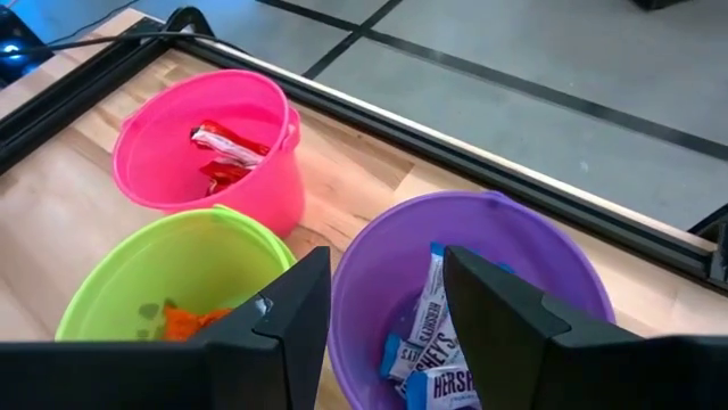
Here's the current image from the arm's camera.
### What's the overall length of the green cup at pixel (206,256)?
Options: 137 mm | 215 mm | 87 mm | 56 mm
137 mm

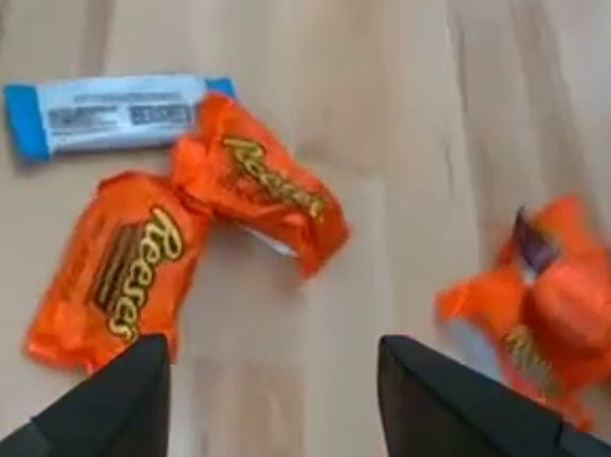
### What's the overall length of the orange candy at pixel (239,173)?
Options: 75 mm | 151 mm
75 mm

